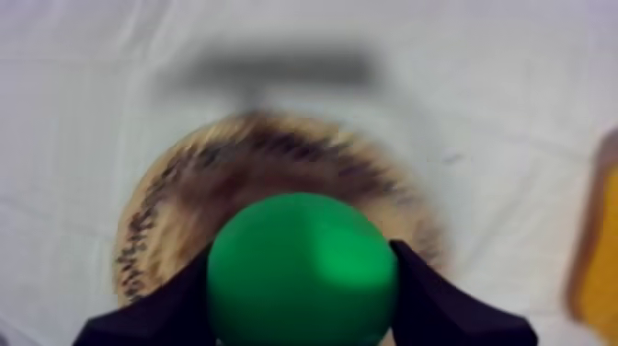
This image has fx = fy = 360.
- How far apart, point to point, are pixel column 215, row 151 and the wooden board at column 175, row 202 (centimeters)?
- 5.9 centimetres
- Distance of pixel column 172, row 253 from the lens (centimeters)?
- 29.5 centimetres
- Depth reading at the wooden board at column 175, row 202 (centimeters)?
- 29.2 centimetres
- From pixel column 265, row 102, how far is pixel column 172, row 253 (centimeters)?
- 15.6 centimetres
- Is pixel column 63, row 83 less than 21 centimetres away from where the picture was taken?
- no
